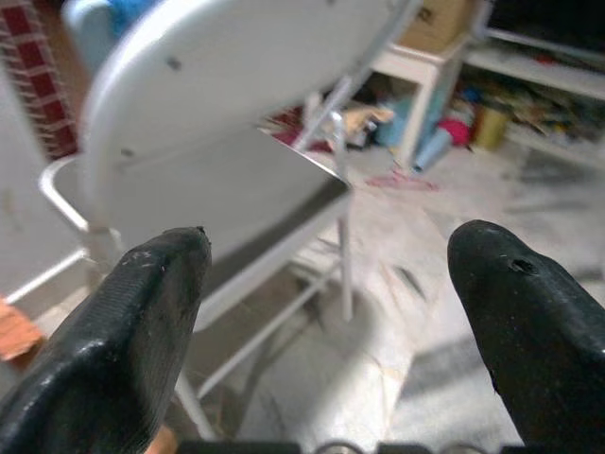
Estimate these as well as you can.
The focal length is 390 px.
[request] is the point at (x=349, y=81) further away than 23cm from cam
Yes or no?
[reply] yes
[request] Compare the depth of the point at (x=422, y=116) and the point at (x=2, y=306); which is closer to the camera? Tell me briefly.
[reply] The point at (x=2, y=306) is closer.
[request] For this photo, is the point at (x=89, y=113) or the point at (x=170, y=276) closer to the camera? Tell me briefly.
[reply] The point at (x=170, y=276) sits closer.
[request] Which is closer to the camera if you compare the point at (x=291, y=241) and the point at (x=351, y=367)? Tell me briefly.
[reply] Should be the point at (x=291, y=241).
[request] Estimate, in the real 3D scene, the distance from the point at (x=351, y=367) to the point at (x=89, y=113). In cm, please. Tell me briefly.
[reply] About 74.0cm, straight-line.
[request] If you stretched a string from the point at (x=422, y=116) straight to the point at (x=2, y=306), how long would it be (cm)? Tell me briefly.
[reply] It's about 125.7cm.
